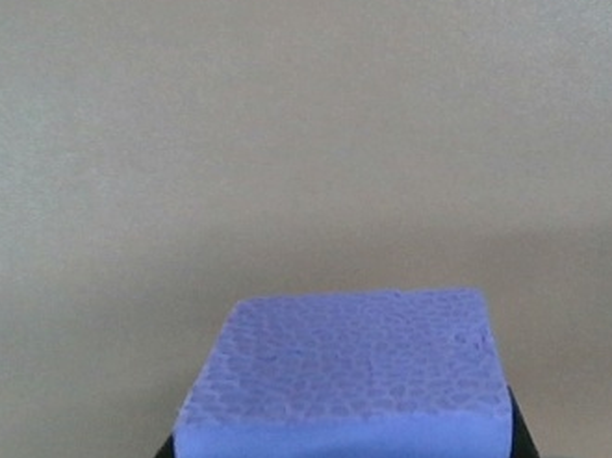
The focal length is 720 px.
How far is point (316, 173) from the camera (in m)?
0.272
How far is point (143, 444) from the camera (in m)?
0.281
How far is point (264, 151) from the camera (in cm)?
27.3
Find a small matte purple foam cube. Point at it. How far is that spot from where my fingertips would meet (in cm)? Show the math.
Where the fingertips would meet: at (357, 414), depth ≈ 16.4 cm
Small matte purple foam cube: at (345, 427), depth ≈ 12.4 cm
Ahead = object depth - fingertip depth = 12.4 - 16.4 = -4.0 cm
Right of the fingertips ≈ 0.1 cm
Down from the fingertips ≈ -1.2 cm
Straight-line distance = sqrt(ahead^2 + right^2 + down^2) = sqrt((-4.0)^2 + 0.1^2 + (-1.2)^2) = 4.2 cm
